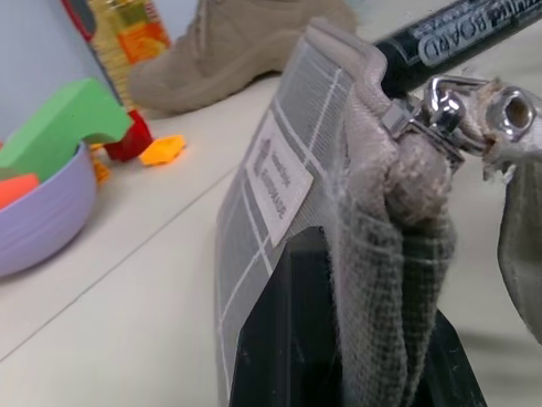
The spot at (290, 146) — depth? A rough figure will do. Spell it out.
fourteen centimetres

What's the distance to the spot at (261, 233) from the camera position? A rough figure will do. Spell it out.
fourteen centimetres

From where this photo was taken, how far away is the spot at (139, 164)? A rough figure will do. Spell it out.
forty-one centimetres

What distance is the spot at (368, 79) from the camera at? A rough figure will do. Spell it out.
eight centimetres

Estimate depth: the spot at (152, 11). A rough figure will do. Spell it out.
fifty-six centimetres

